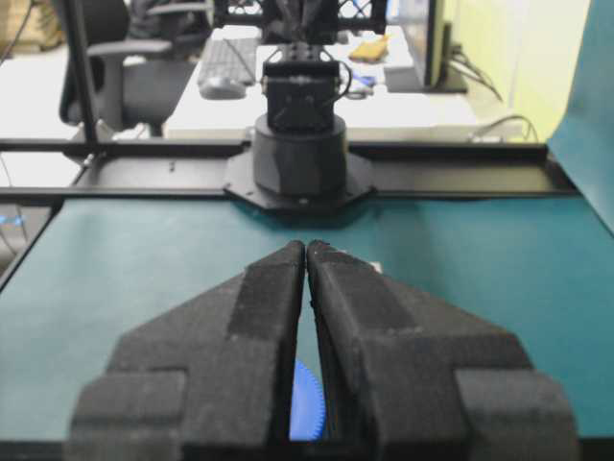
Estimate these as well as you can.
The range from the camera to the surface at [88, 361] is five hundred twenty millimetres.
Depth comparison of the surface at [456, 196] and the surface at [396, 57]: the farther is the surface at [396, 57].
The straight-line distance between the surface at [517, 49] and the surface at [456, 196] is nine hundred twenty-eight millimetres.
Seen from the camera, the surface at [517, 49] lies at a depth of one thousand five hundred two millimetres.
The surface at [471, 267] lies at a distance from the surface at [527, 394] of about five hundred fifty-six millimetres.
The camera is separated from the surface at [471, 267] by six hundred seventeen millimetres.
